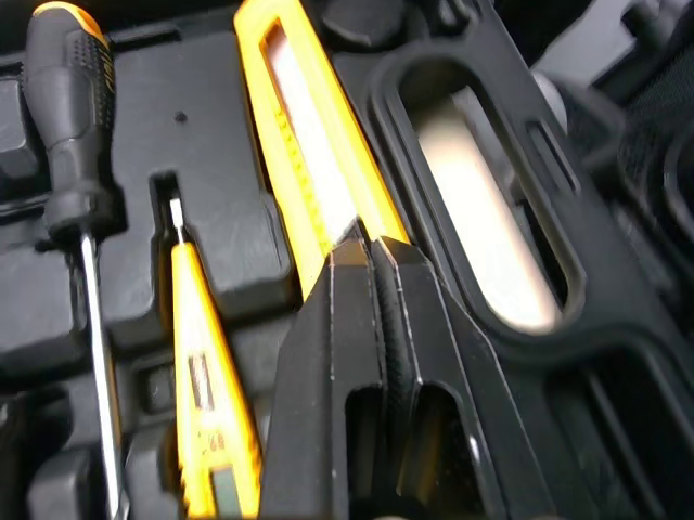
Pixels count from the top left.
> Which is farther out, point (644,315) or point (85,154)? Format: JSON
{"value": "point (85,154)"}
> Which is farther out, point (372,209) or point (210,36)? Format: JSON
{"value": "point (210,36)"}
> Which is farther out, point (503,50) or point (197,251)? Format: JSON
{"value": "point (503,50)"}
> Depth estimate for point (42,218), please. [centimetres] Round it. Format: JSON
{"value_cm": 13}
> Report the point-to-point distance between point (644,315) and point (85,154). [centimetres] Round it. Format: JSON
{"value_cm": 17}
> How far does point (197,251) sit from point (42,218)? [centimetres] Round it. Format: JSON
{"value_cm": 5}
